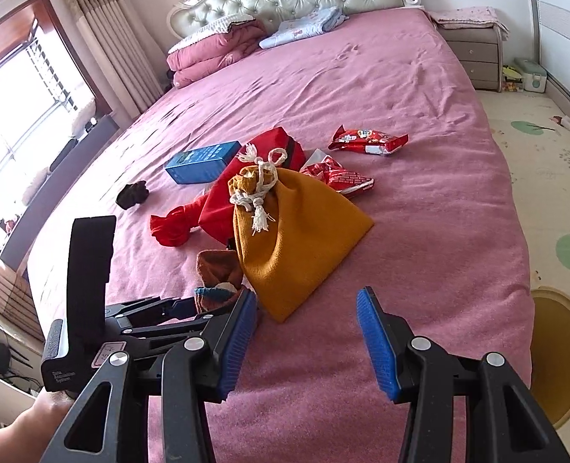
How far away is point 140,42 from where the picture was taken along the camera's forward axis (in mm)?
1765

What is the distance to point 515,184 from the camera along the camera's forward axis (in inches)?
27.87

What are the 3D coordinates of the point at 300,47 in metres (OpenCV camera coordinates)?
(0.054, -0.852, 1.003)

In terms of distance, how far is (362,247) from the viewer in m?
0.237

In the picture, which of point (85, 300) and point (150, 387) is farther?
point (85, 300)

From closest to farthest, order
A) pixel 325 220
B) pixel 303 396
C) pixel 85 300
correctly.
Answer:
1. pixel 85 300
2. pixel 303 396
3. pixel 325 220

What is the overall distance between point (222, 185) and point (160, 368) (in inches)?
9.86

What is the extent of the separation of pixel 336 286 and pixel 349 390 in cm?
9.1

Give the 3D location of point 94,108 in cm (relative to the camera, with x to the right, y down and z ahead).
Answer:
(-176.5, -109.4, 173.7)

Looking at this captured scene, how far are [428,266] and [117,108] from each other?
2577mm

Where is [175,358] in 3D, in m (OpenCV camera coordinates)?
(-0.035, 0.040, 0.071)

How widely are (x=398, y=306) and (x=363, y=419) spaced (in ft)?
0.307

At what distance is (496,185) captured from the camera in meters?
0.224

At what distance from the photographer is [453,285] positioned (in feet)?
0.594

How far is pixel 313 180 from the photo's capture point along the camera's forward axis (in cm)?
24.4

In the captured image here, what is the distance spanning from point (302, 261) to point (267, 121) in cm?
38.3

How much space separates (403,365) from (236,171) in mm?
290

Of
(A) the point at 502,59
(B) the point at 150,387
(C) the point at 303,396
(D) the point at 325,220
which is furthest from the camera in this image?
(A) the point at 502,59

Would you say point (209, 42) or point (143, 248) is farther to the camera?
point (209, 42)

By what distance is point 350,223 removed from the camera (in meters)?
0.240

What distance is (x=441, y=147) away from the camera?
283 mm

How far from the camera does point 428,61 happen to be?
46.1cm

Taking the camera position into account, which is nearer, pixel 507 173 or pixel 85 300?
pixel 85 300
